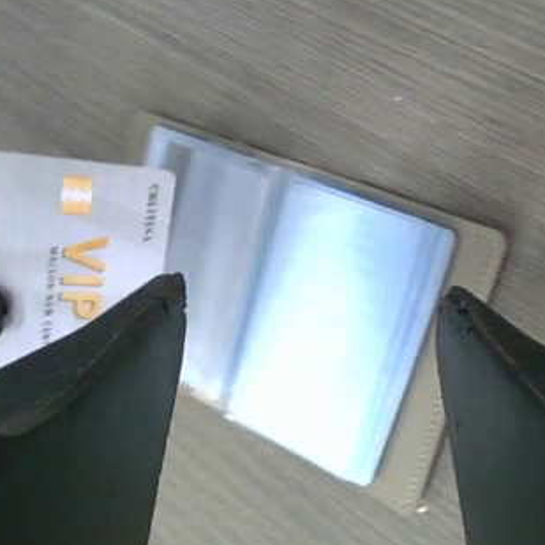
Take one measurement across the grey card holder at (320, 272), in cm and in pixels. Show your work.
True span ≈ 9.9 cm
Opposite edges: (239, 422), (323, 173)
Span in the image = √((323 − 239)² + (422 − 173)²) = 263 px
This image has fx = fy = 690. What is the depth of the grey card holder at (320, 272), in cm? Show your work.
Depth = focal length × true span ÷ span in the image = 690 × 9.9 ÷ 263 = 26.0 cm
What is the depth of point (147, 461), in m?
0.118
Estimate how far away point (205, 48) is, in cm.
27.6
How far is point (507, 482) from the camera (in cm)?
9.2
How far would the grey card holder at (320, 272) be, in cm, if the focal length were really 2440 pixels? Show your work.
Depth = focal length × true span ÷ span in the image = 2440 × 9.9 ÷ 263 = 91.8 cm
